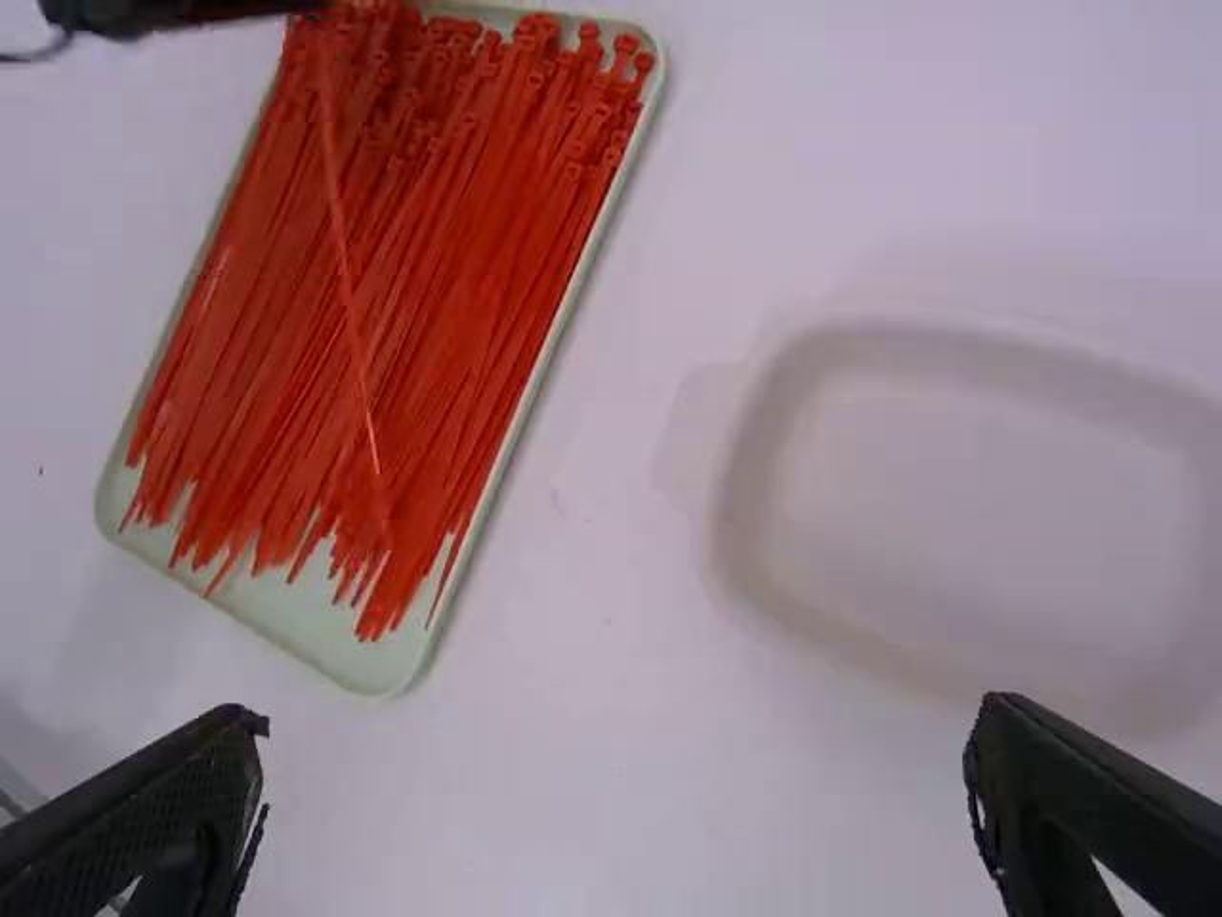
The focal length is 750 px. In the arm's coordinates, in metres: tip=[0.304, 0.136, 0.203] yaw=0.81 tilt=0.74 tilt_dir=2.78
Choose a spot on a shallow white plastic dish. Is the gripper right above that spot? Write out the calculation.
Shallow white plastic dish: at (294, 616)
Where the gripper would land: (814, 663)
Error right in the picture ≈ -0.273 m
Error up in the picture ≈ 0.024 m
Picture right, in the arm's axes = (cos(yaw), sin(yaw)) = (cos(0.81), sin(0.81)) = (0.689, 0.724)
Picture up, in the arm's axes = (-sin(yaw), cos(yaw)) = (-0.724, 0.689)
Move = error right × picture right + error up × picture up = -0.273 × (0.689, 0.724) + 0.024 × (-0.724, 0.689) = (-0.205, -0.181) m
Target = tip + move = (0.304, 0.136) + (-0.205, -0.181) = (0.099, -0.045) m
Distance to move = √((-0.205)² + (-0.181)²) = 0.273 m
Lined up (within 0.02 m)? 0.273 ≥ 0.02, so no
